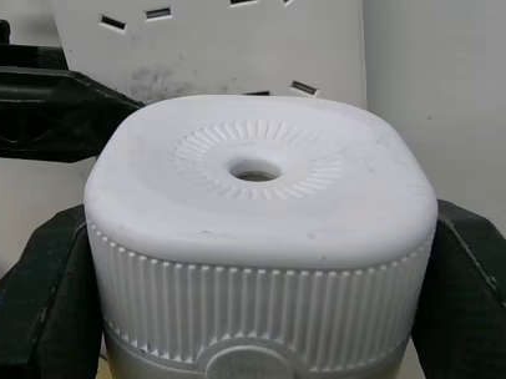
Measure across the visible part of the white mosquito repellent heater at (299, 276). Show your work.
Actual span: about 5.0 cm
Opposite edges: (96, 276), (424, 276)
Span in the image = 424 - 96 = 328 px
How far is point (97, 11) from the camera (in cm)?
13.0
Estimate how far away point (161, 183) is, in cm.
7.8
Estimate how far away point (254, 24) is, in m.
0.130
